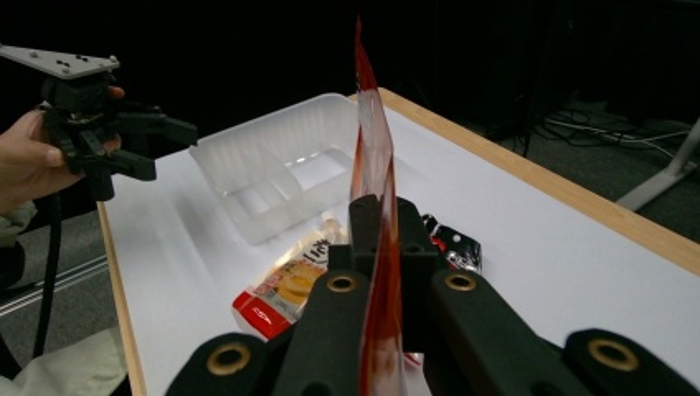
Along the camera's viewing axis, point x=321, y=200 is 468mm out.
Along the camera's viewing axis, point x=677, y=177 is 1429mm out.
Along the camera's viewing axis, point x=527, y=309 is 354mm out.
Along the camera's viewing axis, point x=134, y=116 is 387mm out.
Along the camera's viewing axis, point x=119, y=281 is 427mm out.
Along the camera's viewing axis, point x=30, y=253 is 1384mm out.
